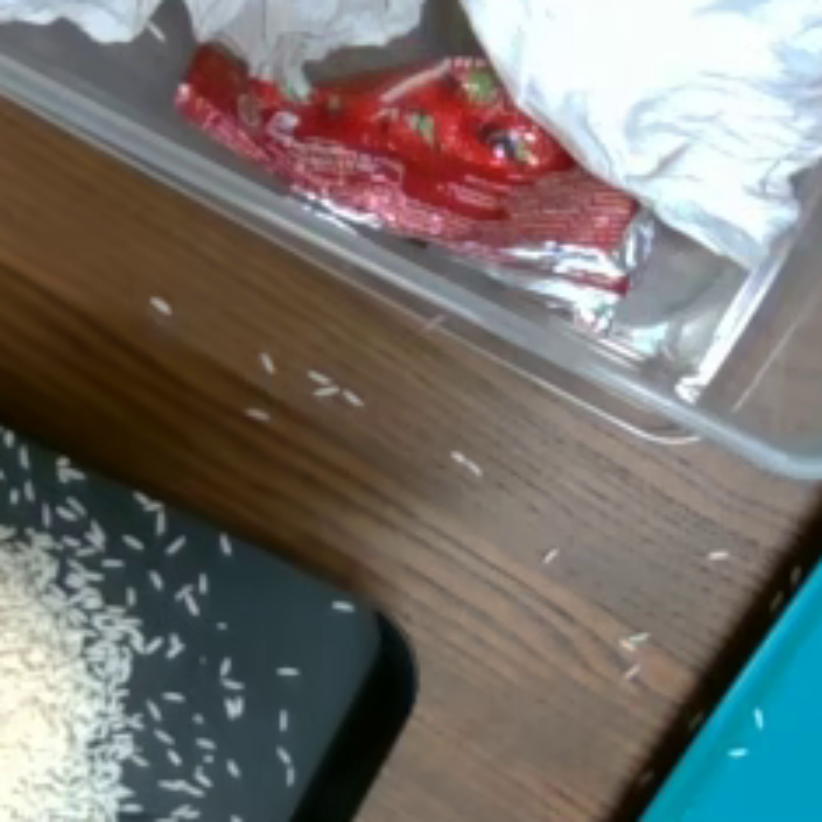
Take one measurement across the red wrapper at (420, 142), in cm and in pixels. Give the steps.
True span ≈ 12.1 cm
Endpoints: (199, 56), (642, 229)
Span in pixels = √((642 − 199)² + (229 − 56)²) = 476 px
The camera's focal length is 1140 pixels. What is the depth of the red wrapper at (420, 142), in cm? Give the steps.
Depth = focal length × true span ÷ span in pixels = 1140 × 12.1 ÷ 476 = 29.0 cm
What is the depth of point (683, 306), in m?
0.319
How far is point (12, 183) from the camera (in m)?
0.318
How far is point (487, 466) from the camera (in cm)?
33.8
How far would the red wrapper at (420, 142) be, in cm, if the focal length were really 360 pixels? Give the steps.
Depth = focal length × true span ÷ span in pixels = 360 × 12.1 ÷ 476 = 9.2 cm
